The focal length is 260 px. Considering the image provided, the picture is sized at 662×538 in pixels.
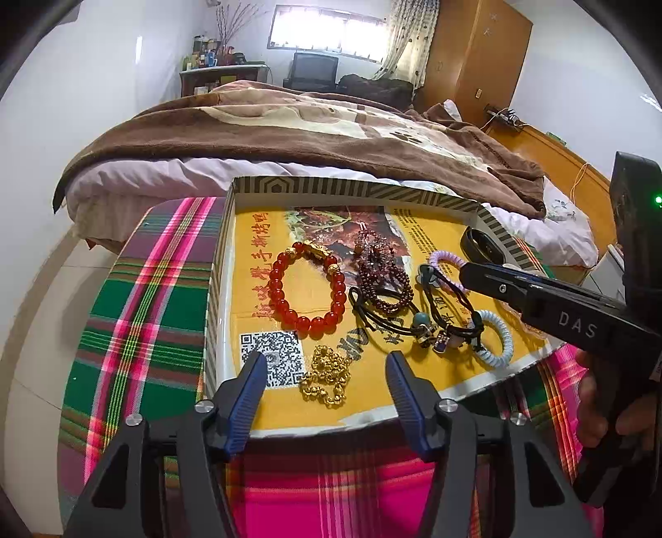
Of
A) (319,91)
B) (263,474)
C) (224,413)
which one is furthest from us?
(319,91)

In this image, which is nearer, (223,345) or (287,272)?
(223,345)

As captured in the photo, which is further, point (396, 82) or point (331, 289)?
point (396, 82)

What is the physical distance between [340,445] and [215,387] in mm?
75

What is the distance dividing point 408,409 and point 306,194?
23.4cm

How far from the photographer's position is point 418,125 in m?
1.236

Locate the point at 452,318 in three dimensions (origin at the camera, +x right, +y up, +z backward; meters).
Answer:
(0.104, -0.024, -0.194)

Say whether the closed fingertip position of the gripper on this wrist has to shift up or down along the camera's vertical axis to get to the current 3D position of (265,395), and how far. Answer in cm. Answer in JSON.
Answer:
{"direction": "down", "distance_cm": 2.6}

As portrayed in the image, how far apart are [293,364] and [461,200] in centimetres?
30.4

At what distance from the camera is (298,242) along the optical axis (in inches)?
8.17

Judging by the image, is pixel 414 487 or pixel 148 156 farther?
pixel 148 156

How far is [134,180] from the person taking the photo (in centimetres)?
34.3

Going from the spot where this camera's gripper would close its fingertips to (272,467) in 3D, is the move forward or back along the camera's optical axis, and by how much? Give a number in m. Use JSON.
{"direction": "back", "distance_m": 0.022}

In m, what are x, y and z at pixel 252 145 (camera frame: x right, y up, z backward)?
(-0.161, 0.308, -0.464)

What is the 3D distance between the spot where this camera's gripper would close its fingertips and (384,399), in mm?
49

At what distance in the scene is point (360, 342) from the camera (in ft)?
0.545

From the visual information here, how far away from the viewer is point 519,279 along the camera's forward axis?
0.387 ft

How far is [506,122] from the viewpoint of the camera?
1232mm

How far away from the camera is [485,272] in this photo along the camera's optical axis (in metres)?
0.143

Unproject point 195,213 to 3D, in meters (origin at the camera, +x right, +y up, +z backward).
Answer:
(-0.139, 0.080, -0.233)

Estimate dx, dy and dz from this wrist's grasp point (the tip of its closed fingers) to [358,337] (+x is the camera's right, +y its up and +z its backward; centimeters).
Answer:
(2.1, 0.3, -3.8)

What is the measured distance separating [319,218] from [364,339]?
14.0 centimetres

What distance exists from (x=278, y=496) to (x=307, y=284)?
0.475 feet

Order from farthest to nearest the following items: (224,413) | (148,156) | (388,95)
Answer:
(388,95), (148,156), (224,413)

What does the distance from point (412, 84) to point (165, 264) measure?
2677mm

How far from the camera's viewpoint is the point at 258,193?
0.243 metres

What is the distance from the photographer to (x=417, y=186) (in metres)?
0.500
